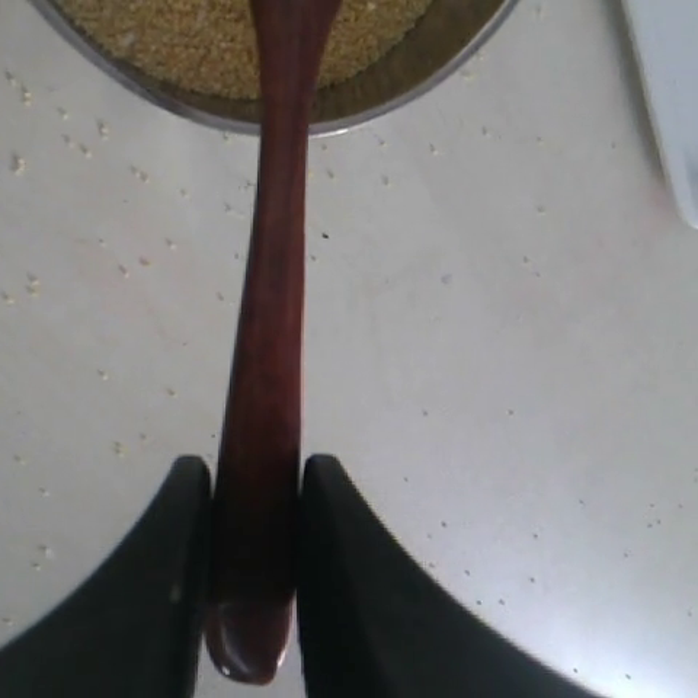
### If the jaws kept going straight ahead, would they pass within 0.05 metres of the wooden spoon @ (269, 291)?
Yes

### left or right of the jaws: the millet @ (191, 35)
Confirmed: left.

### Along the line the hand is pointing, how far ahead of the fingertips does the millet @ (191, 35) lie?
3.2 inches from the fingertips.

